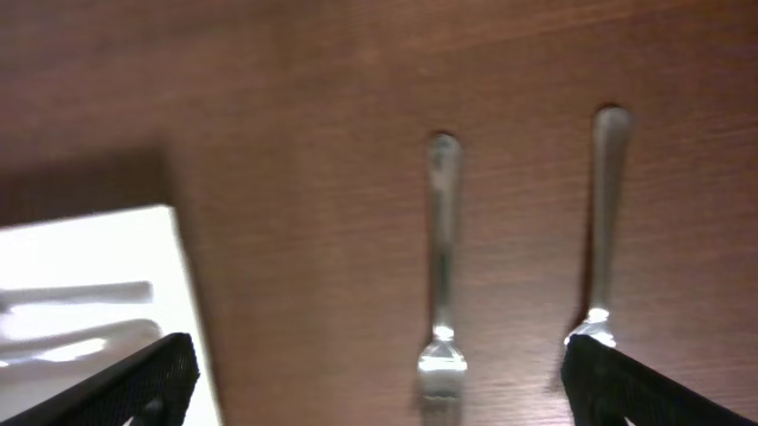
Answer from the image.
<question>Measure the sideways offset of the metal handle seen at (445, 153) from the jaws. Measure in inches. Positive means right.</question>
<answer>+1.6</answer>
<question>Along the approach vector, what's the offset from the TCP to the metal handle seen at (445, 153) (inches)?</question>
<answer>5.8</answer>
